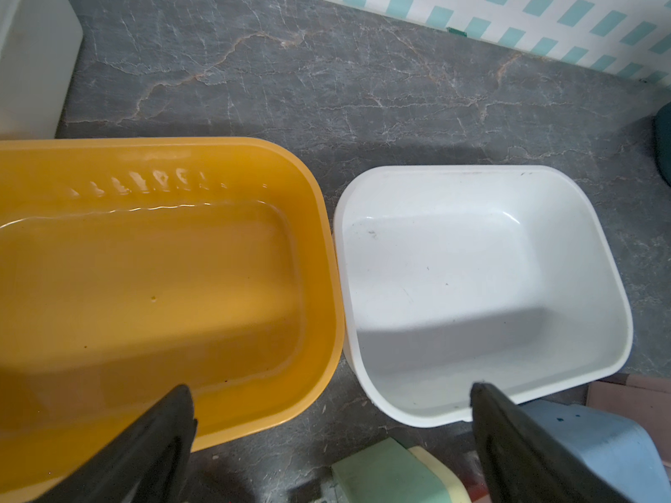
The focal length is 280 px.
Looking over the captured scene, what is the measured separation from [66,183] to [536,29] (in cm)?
56.3

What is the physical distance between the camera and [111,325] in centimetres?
19.2

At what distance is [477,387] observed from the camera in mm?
91

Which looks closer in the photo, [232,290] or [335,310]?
[335,310]

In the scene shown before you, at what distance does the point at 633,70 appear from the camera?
460mm

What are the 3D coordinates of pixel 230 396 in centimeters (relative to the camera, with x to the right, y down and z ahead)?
(-7.1, 9.1, 18.9)

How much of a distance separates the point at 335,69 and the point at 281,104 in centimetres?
7.7

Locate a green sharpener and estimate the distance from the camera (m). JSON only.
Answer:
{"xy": [383, 475], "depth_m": 0.174}

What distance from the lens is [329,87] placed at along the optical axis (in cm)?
29.3

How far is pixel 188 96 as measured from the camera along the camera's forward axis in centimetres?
24.9

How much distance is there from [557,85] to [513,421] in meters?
0.49

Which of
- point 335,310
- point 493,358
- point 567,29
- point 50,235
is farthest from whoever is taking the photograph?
point 567,29

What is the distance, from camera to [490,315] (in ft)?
0.91

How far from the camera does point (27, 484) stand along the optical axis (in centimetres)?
13.1

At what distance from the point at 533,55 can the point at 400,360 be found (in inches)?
17.29

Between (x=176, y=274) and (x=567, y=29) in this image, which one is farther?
(x=567, y=29)

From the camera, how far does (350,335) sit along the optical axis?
170mm

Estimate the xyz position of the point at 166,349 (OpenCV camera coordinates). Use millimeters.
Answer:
(-120, 65, 197)
